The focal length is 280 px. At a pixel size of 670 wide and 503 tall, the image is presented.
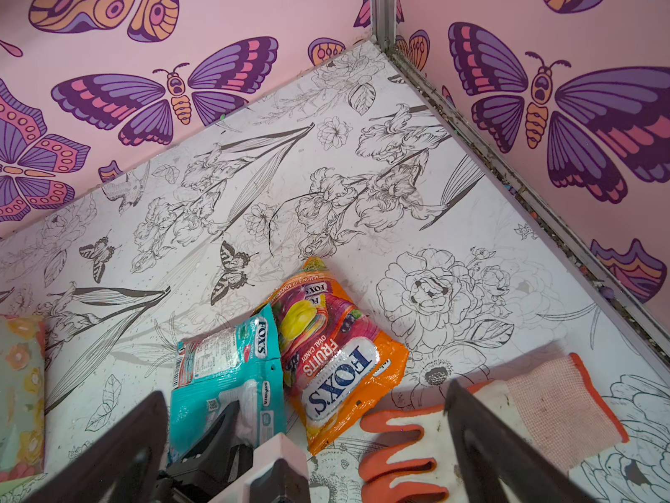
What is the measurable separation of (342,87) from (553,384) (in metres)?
0.47

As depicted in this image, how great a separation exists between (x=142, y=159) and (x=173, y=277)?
30.2cm

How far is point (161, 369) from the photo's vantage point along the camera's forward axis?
35.6 cm

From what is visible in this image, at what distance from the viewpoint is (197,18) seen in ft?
1.38

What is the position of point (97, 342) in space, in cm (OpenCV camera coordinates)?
(-35.3, 12.7, 38.7)

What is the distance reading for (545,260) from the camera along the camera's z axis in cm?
33.3

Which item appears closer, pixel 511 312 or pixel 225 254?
pixel 511 312

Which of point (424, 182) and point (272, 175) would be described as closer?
point (424, 182)

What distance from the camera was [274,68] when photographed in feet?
1.74

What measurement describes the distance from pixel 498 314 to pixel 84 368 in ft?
1.78

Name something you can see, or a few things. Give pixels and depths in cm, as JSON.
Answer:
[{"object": "orange-and-grey glove", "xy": [521, 405], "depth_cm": 26.9}, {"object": "teal snack packet", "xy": [215, 382], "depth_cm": 28.2}]

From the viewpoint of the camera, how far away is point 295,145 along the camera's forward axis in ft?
1.52

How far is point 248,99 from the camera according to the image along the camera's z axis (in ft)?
1.81

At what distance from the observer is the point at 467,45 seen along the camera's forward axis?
40.1 cm

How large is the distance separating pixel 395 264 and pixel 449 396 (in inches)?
10.40

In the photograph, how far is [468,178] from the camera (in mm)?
386

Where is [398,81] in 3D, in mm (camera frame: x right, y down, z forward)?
(101, -261, 473)

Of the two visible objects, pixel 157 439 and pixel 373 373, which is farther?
pixel 373 373
